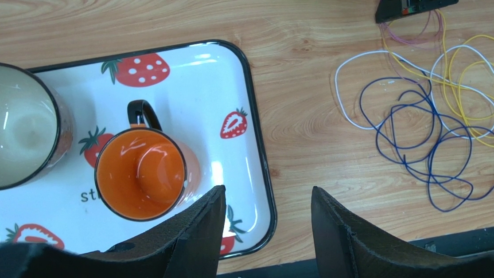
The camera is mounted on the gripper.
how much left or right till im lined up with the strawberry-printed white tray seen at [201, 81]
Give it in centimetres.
Approximately 9 centimetres to the left.
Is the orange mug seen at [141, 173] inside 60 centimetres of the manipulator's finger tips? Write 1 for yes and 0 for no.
1
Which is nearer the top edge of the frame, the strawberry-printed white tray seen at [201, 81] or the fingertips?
The strawberry-printed white tray seen at [201, 81] is closer to the top edge than the fingertips.
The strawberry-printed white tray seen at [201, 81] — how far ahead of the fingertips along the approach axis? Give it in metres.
0.22 metres forward.
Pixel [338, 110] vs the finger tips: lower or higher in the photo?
Pixel [338, 110] is higher in the photo.
